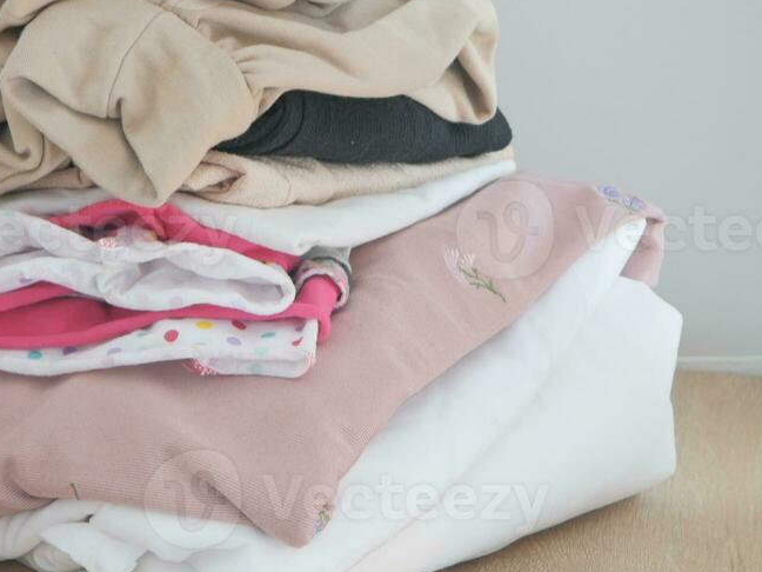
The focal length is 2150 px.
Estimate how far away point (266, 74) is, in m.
0.865
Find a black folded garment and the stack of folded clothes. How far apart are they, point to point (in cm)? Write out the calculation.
Black folded garment: at (365, 130), depth ≈ 92.8 cm
Stack of folded clothes: at (201, 247), depth ≈ 87.8 cm
Difference across the image ≈ 8.5 cm
Depth difference = 92.8 - 87.8 = 5.0 cm
Total distance = √(difference across the image² + depth difference²) = √(8.5² + 5.0²) = 9.9 cm
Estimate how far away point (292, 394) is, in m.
0.866
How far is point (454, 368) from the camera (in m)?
0.937
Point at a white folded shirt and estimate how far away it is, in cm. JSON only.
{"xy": [406, 479], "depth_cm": 88.4}
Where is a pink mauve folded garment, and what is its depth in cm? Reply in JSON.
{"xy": [181, 426], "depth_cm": 85.9}
